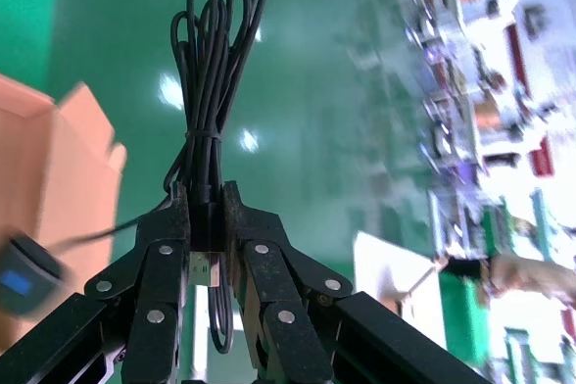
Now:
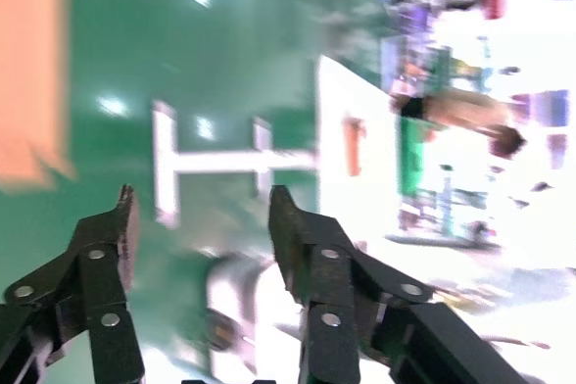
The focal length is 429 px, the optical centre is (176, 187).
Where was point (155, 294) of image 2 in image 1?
out of view
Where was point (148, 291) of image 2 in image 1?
out of view
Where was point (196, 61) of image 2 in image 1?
hidden
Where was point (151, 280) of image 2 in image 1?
out of view
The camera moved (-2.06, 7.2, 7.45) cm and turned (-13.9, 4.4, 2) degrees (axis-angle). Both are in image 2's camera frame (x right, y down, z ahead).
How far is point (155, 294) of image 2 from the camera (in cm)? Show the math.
In image 1: out of view, so can't triangulate
Depth ≈ 52.8 cm
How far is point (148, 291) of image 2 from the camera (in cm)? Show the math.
In image 1: out of view, so can't triangulate
Depth ≈ 51.7 cm
